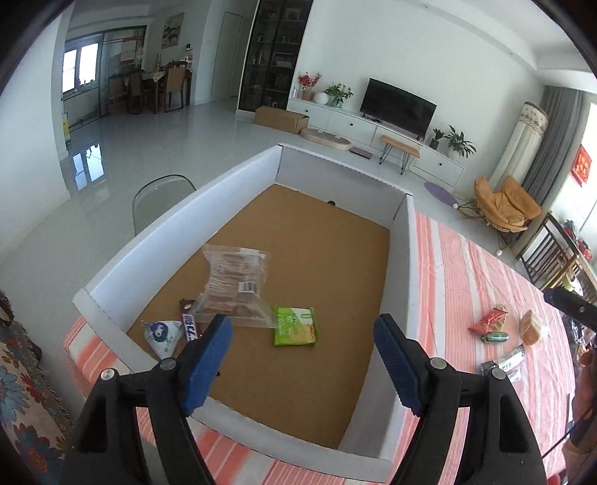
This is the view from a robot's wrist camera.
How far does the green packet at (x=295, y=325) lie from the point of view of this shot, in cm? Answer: Close to 25.8 cm.
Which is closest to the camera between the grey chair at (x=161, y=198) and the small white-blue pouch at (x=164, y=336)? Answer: Going with the small white-blue pouch.
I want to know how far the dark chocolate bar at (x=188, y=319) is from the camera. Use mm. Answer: Depth: 219 mm.
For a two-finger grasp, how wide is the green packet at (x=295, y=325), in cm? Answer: Around 4.8 cm, I'd say.
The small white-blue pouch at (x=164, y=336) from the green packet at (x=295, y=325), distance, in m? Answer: Somewhere around 0.148 m.
